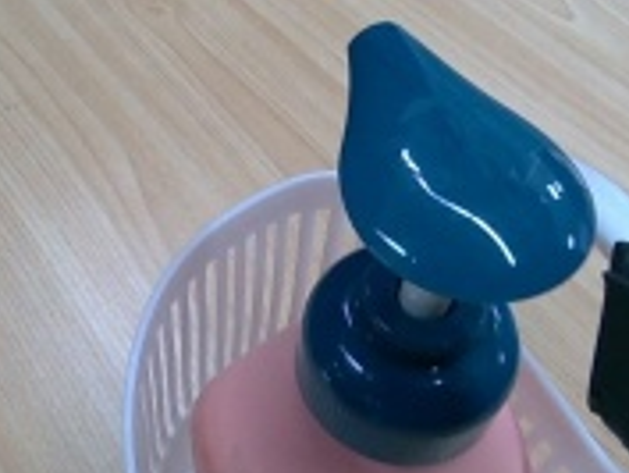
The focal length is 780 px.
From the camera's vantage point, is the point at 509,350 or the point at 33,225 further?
the point at 33,225

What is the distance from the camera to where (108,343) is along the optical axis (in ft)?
0.89

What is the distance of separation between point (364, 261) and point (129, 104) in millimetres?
230

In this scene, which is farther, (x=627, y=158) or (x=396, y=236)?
(x=627, y=158)

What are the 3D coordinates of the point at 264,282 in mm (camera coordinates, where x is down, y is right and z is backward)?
(13, -14, -213)

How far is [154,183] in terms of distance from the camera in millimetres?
314

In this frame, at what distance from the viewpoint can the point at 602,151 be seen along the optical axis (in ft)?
1.14

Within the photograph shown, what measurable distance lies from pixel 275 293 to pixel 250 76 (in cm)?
16.5

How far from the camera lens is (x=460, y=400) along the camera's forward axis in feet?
0.42

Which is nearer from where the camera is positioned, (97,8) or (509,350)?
(509,350)

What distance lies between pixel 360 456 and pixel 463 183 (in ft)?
0.20

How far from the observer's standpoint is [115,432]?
252 millimetres

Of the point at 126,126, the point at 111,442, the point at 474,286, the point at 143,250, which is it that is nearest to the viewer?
the point at 474,286

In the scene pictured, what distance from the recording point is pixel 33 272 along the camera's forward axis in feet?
0.93

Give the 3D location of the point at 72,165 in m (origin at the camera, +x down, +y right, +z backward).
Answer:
(-0.030, -0.102, -0.316)

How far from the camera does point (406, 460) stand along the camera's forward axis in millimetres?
136

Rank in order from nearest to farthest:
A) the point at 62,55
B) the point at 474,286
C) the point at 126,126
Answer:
the point at 474,286 < the point at 126,126 < the point at 62,55

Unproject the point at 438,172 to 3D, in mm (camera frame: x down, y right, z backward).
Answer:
(-8, 16, -105)

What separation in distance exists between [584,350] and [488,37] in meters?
0.17

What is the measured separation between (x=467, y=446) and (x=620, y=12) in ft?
1.08

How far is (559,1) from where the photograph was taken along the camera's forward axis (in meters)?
0.41

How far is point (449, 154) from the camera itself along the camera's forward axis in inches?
4.18

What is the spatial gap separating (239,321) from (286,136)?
0.14m
